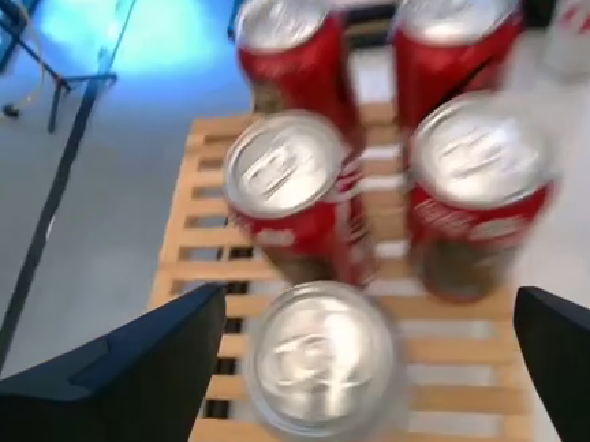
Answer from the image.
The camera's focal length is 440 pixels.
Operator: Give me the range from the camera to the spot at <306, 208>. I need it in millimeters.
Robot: 188 mm
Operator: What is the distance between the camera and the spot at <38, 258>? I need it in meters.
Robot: 1.756 m
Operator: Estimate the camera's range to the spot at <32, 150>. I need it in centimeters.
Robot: 206.2 cm
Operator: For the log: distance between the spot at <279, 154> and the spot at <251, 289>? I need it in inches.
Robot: 6.2 in
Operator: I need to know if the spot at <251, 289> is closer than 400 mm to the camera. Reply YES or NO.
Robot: YES
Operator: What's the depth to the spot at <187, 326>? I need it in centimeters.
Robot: 8.4 cm
